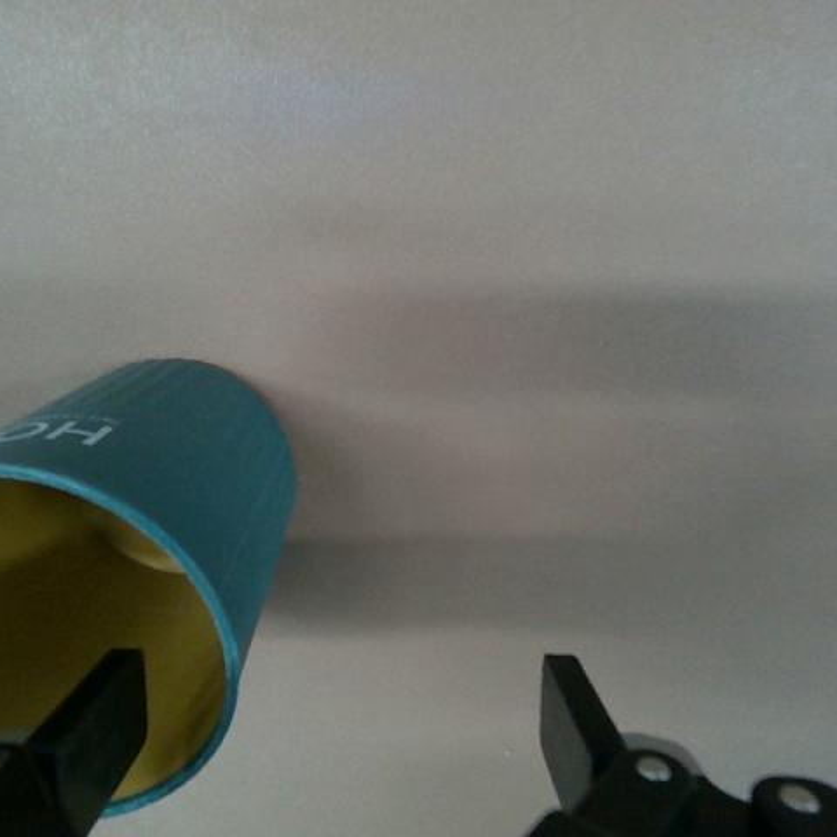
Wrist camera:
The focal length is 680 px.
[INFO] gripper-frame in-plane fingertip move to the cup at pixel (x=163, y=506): Left 1.3 inches, up 1.9 inches.
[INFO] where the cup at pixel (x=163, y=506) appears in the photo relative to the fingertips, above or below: Above.
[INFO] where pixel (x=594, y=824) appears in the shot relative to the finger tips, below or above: Below.
